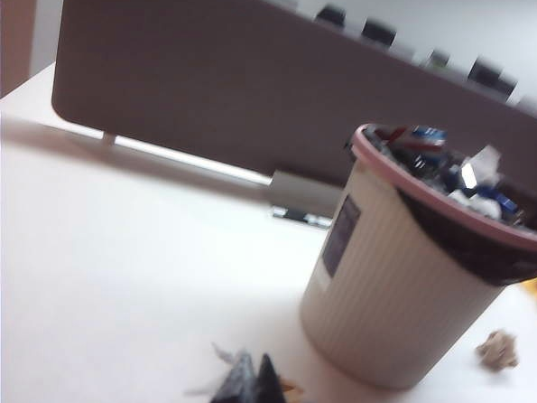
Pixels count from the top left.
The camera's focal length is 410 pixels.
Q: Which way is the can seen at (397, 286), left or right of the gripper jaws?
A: right
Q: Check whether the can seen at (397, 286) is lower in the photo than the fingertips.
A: no
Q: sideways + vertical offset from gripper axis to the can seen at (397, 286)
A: 0.112 m to the right; 0.201 m down
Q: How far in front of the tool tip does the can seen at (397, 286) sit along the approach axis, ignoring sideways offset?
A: about 0.268 m
